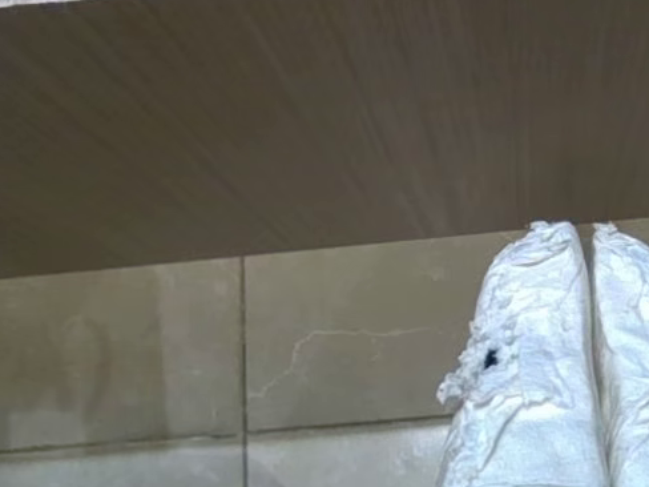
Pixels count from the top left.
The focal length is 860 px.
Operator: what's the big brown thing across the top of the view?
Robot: a flat panel that looks like wood
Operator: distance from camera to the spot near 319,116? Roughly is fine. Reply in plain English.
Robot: Looks like 347 mm.
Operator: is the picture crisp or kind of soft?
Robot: kind of soft, not very crisp
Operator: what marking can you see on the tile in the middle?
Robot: there's a thin, pale wiggly line running across it, kind of like a crack or vein.
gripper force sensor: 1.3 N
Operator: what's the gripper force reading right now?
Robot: 1.3 N
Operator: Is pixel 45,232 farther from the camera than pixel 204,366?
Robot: no
